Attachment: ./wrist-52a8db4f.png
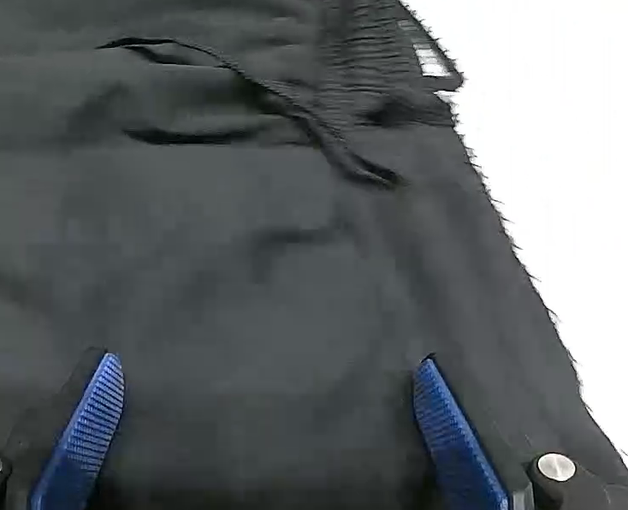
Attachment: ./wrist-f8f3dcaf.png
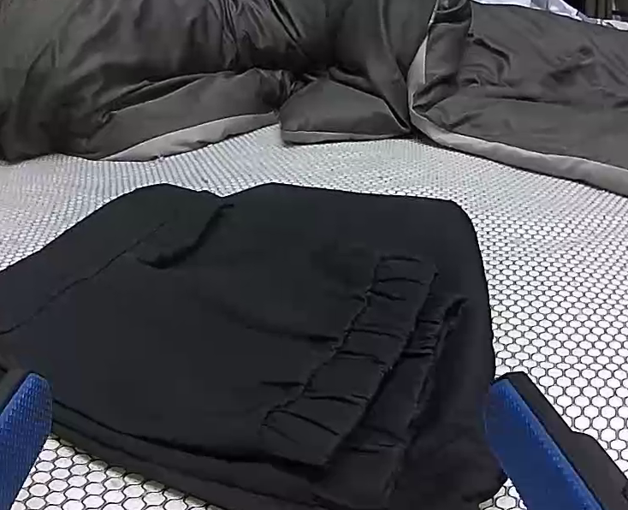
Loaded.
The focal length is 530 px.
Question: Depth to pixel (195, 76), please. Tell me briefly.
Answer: Pixel (195, 76) sits about 28.0 inches away.

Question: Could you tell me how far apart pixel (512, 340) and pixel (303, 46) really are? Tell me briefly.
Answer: Straight line: 24.0 inches.

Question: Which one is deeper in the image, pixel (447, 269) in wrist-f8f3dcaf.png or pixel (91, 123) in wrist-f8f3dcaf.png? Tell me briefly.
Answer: Pixel (91, 123) in wrist-f8f3dcaf.png is further away.

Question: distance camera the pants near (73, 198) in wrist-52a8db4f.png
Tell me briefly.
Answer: About 5.6 inches.

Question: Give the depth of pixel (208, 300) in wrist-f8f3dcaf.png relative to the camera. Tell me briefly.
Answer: Maybe 10.9 inches.

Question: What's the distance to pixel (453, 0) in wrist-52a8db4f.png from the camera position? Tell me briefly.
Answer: The depth is 13.0 inches.

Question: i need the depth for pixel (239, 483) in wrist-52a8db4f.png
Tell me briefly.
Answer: Roughly 4.2 inches from the viewpoint.

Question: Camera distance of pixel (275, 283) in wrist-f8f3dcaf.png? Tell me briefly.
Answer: Somewhere near 11.4 inches.

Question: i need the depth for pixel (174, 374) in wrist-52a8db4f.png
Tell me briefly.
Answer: Close to 4.7 inches.

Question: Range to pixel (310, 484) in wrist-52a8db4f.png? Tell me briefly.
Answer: Looks like 4.2 inches.

